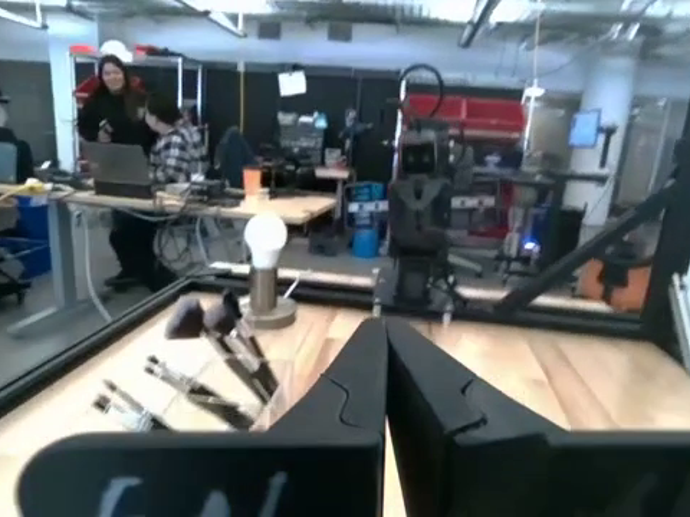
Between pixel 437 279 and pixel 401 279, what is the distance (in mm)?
58

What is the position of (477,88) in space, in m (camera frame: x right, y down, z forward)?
(1.137, -1.460, 3.988)

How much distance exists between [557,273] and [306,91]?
374.3 cm

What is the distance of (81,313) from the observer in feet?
8.54

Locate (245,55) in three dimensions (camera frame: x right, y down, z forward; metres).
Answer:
(-0.926, -1.883, 4.306)

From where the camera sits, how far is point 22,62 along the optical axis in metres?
3.96

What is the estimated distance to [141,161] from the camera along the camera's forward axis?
2.20m

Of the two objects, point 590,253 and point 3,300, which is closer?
point 590,253

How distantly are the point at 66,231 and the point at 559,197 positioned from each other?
3371 mm

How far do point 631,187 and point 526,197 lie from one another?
2.560ft

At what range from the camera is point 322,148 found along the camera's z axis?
3.92 meters

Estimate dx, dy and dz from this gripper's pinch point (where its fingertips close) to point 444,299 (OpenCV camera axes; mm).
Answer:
(145, 44, 617)

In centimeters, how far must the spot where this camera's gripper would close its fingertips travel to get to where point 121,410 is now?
21.4

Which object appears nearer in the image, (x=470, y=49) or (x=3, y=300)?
(x=3, y=300)

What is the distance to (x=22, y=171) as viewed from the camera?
7.310 feet

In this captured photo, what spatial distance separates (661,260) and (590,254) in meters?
0.10

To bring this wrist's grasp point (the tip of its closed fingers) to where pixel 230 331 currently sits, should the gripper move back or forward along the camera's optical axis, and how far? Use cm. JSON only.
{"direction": "forward", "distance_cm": 26.6}

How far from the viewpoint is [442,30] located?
4098 millimetres

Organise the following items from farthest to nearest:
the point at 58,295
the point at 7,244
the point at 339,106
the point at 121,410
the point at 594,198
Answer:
the point at 339,106, the point at 594,198, the point at 7,244, the point at 58,295, the point at 121,410

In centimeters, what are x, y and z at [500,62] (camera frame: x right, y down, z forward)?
(135.8, -171.1, 405.4)

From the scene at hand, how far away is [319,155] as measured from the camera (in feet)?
12.84

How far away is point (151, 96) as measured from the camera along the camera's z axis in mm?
2885

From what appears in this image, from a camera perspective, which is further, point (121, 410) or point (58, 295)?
point (58, 295)

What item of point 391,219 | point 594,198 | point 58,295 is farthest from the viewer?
point 594,198

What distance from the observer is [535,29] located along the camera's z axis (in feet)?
12.96

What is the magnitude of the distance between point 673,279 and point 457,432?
0.75 m

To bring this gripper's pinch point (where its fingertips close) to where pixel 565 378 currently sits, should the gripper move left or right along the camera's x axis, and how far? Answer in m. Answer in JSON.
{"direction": "right", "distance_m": 0.255}
